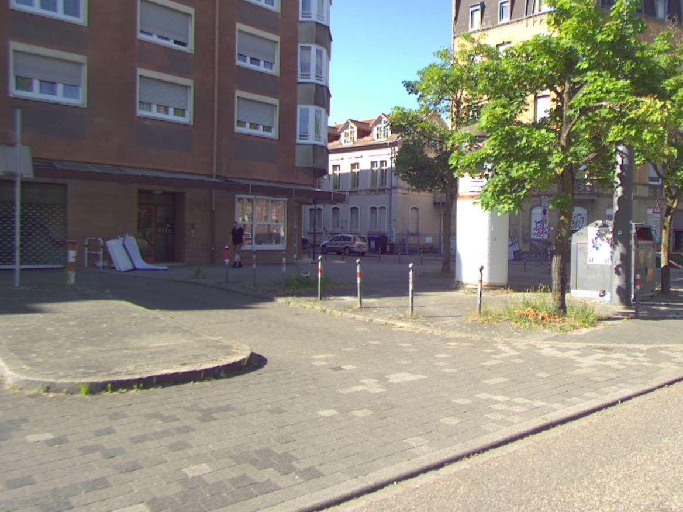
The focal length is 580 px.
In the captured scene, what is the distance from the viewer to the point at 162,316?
958 cm

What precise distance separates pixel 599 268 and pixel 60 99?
59.2ft

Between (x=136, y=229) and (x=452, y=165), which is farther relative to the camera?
(x=136, y=229)

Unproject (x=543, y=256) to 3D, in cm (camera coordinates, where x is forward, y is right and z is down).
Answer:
(3480, 1254, 4)

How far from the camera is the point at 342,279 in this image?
17.0m

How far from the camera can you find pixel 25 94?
20.2m

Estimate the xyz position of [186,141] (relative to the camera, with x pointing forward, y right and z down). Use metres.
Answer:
(23.31, -5.89, -4.28)

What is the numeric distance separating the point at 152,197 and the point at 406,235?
2451cm

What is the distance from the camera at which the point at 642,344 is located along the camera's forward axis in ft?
26.1

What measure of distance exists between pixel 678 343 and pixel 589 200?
27.6m

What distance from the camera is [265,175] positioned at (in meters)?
25.8

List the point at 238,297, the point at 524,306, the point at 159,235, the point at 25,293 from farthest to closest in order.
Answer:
the point at 159,235 > the point at 238,297 > the point at 25,293 > the point at 524,306

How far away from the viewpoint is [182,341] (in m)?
7.73

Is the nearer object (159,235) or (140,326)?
(140,326)

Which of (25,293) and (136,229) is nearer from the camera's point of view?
(25,293)

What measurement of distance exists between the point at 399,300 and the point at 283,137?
1568cm

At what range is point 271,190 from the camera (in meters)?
24.1

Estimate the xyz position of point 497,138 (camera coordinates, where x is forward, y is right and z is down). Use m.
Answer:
(9.70, 2.70, -1.94)

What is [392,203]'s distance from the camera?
44235 mm

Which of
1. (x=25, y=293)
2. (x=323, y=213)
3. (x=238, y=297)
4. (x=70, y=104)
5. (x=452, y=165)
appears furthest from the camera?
(x=323, y=213)

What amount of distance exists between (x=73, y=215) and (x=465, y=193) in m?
13.9

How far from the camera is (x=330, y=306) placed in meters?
11.4

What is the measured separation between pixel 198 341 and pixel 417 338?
307 centimetres
